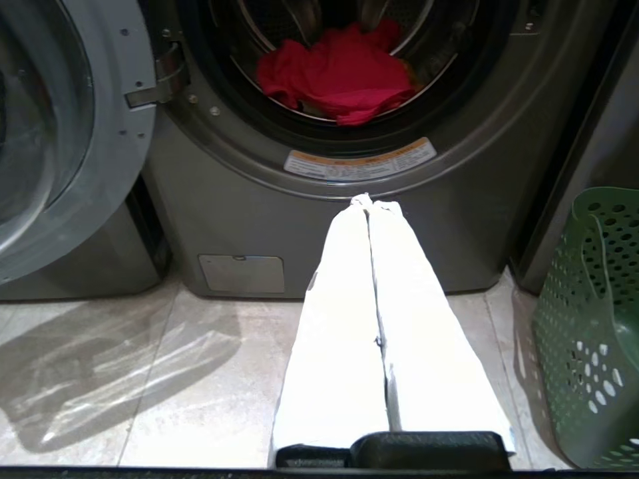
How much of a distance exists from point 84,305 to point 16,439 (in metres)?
0.279

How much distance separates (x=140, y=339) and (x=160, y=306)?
8.3 centimetres

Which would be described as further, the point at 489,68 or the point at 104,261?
the point at 104,261

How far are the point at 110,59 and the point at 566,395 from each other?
764 millimetres

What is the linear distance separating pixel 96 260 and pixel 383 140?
59.9 centimetres

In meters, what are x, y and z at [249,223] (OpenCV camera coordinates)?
(-0.122, -0.027, 0.754)

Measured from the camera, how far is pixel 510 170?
688 mm

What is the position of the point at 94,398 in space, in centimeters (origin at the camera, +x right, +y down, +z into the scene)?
(-40.6, 28.7, 77.8)

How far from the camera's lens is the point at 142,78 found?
519 mm

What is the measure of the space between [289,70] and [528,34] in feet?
1.193

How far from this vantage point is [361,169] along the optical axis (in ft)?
2.323

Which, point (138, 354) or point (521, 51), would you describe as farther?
point (138, 354)

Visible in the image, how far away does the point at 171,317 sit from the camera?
0.895 metres

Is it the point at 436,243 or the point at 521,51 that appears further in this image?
the point at 436,243

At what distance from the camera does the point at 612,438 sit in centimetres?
54.6

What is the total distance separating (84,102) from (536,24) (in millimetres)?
574

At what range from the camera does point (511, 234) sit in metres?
0.797

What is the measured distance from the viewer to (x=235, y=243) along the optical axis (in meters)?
0.791

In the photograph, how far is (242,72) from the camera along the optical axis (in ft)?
2.305

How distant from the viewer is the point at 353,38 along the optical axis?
73.8 centimetres

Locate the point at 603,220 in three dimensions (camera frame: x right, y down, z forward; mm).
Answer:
(482, -32, 721)
